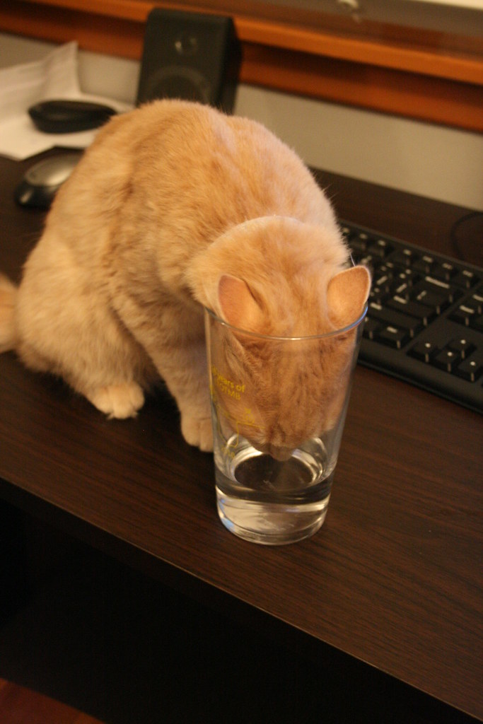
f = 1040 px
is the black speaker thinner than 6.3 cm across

nope

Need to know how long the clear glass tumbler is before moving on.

~13.3 cm

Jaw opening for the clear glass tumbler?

~8.4 cm

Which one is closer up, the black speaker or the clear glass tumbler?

the clear glass tumbler

